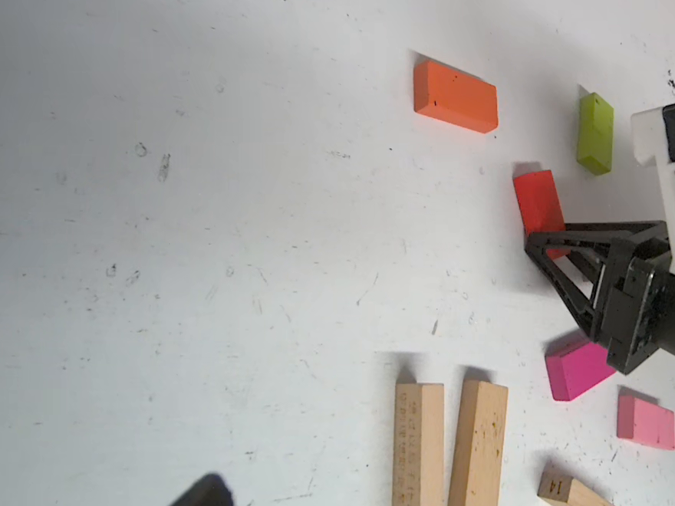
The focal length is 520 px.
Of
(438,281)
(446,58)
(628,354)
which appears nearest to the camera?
(628,354)

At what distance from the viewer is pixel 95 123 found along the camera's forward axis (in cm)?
24.1

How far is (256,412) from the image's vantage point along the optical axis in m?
0.254

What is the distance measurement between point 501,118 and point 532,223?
0.076m

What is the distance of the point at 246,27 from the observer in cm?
27.6

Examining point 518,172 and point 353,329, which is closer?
point 353,329

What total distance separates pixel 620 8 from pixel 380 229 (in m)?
0.389

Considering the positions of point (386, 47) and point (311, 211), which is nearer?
point (311, 211)

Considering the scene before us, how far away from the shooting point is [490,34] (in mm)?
363

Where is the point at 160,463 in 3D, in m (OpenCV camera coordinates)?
(-0.063, 0.075, 0.236)

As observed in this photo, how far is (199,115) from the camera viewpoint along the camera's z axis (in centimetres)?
26.0

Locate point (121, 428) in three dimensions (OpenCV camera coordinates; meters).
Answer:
(-0.076, 0.061, 0.232)

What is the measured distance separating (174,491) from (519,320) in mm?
210

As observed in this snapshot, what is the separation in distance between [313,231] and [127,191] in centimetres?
8.1

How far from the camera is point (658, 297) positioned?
0.259 metres

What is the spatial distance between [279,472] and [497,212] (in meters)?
0.194

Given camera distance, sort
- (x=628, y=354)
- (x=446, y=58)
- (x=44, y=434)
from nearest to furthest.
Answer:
(x=44, y=434) < (x=628, y=354) < (x=446, y=58)

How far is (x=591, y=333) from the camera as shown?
29.1cm

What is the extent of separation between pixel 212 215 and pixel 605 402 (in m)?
0.303

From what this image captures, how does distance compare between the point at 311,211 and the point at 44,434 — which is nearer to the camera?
the point at 44,434

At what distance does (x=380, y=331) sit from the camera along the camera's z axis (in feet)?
0.942

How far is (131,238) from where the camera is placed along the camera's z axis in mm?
242

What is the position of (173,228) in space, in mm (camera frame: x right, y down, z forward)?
(-65, -11, 249)
